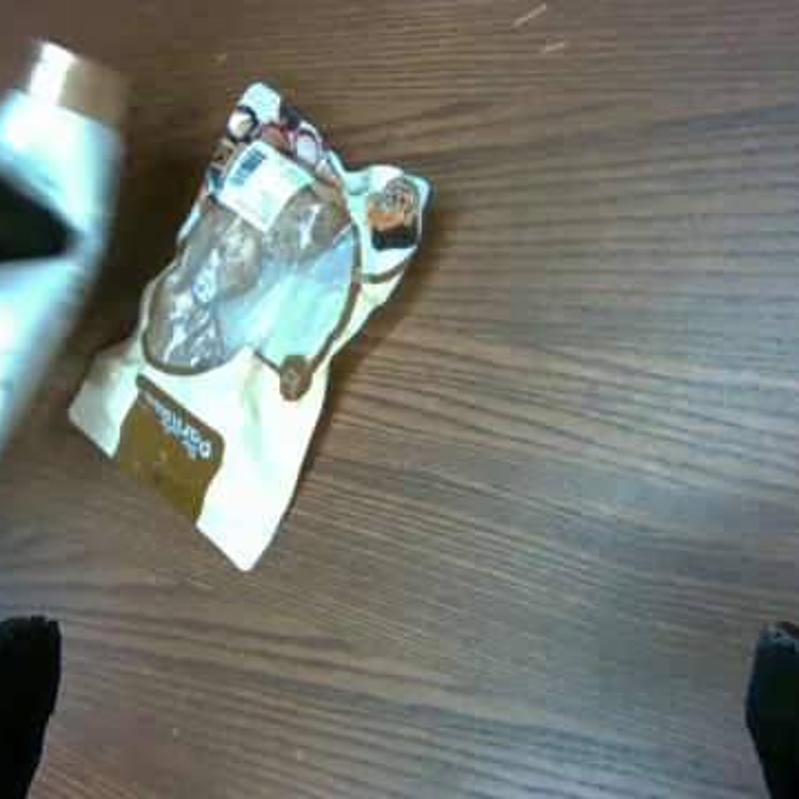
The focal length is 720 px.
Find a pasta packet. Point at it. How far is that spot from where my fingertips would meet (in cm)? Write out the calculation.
Where the fingertips would meet: pixel (395, 660), depth ≈ 9.5 cm
Pasta packet: pixel (198, 400), depth ≈ 39.8 cm
Ahead = object depth − fingertip depth = 39.8 − 9.5 = 30.3 cm
Right of the fingertips ≈ -11.0 cm
Down from the fingertips ≈ -3.2 cm
Straight-line distance = √(ahead² + right² + down²) = √(30.3² + (-11.0)² + (-3.2)²) = 32.4 cm
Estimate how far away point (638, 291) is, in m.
0.326
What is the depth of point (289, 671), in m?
0.380
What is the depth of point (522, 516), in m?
0.338
